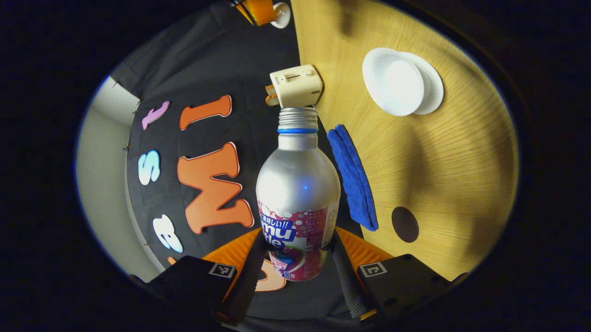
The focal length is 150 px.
how much farther is the point at [400, 144] compared to the point at [232, 251] Answer: 89 millimeters.
Which has the larger depth value, the point at [200, 103] or the point at [402, 178]? Answer: The point at [200, 103].
What's the range from the camera to the point at [189, 121]? Answer: 487 millimeters.
Quick one: depth of the point at [236, 202]? Answer: 496 millimeters.
I'd like the distance from the camera to the point at [262, 204]. Answer: 95 millimeters.
